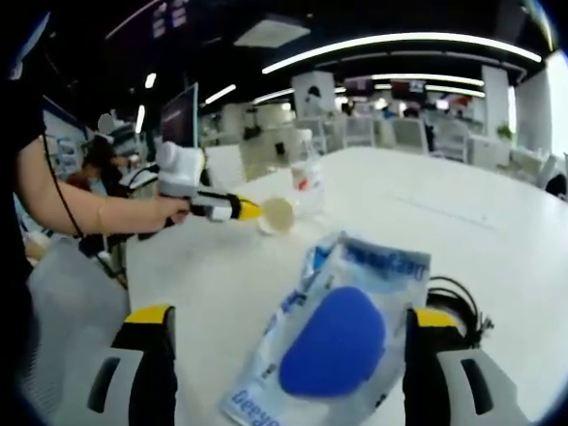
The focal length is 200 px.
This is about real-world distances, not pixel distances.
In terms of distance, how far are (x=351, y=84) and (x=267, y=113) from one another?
8.378 ft

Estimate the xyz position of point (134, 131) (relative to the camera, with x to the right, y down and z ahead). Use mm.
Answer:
(-3290, -1834, 3395)

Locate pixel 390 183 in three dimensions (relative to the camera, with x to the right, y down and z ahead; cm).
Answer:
(30.7, -8.7, 53.5)

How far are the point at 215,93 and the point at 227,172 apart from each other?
3778mm

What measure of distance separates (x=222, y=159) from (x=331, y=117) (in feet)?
5.949

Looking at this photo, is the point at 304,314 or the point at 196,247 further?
the point at 196,247

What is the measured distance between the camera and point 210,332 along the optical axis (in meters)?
0.206

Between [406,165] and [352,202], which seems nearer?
[352,202]

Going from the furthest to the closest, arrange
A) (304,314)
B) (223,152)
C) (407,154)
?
(223,152) → (407,154) → (304,314)

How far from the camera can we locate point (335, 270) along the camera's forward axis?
197 millimetres

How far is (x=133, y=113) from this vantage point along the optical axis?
3.284 m

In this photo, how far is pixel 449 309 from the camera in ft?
0.541

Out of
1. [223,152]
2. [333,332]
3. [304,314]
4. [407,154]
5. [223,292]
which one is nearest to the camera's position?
[333,332]

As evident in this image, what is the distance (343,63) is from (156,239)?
5.945m

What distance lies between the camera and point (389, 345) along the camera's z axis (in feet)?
0.401

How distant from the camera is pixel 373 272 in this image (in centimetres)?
17.7

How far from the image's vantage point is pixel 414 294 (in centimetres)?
14.0

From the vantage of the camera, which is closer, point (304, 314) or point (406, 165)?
point (304, 314)

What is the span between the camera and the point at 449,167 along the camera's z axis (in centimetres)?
63.4

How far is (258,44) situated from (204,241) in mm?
3676

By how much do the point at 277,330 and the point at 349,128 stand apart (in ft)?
9.911

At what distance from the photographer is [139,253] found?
1.301ft

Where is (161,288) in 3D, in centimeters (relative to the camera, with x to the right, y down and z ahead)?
(-20.7, 12.4, 28.4)
